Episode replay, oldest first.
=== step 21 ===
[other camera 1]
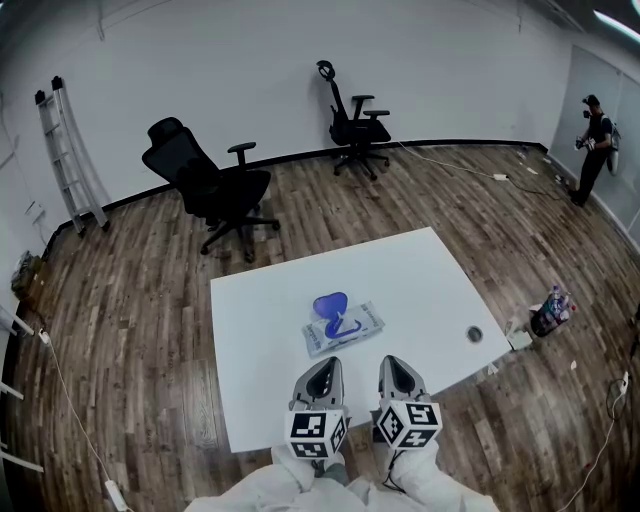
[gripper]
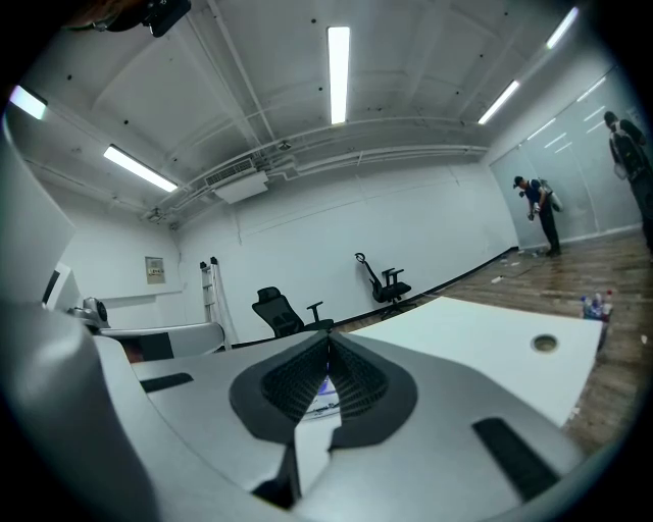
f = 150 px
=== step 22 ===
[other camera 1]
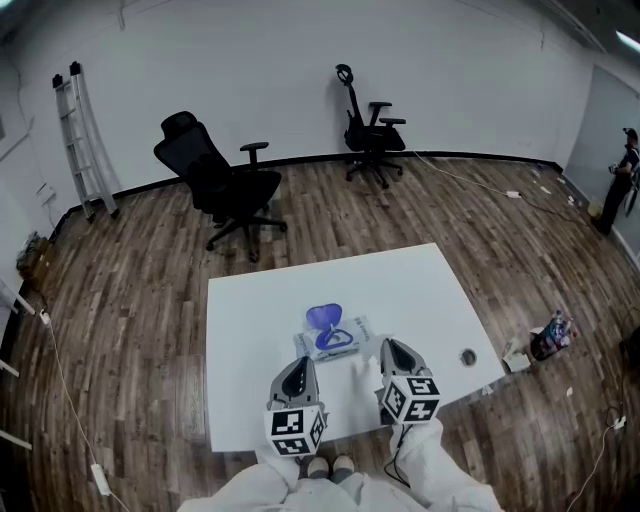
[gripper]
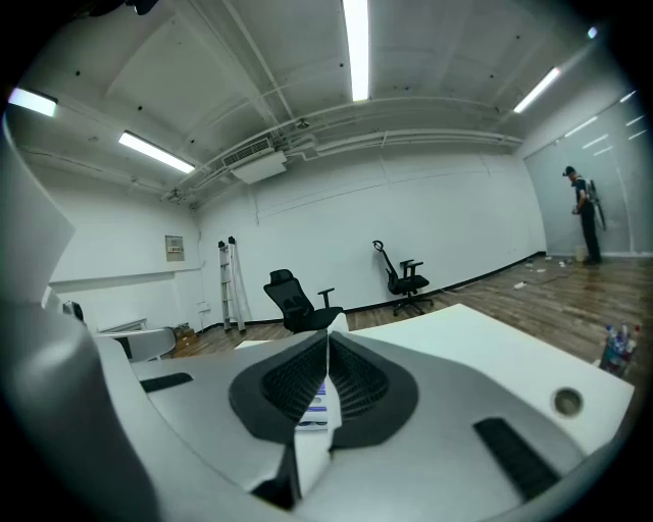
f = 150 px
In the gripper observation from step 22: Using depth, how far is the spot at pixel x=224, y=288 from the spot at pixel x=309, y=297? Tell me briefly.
Approximately 180 cm.
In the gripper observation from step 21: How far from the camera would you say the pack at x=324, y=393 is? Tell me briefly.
The pack at x=324, y=393 sits about 24 cm away.
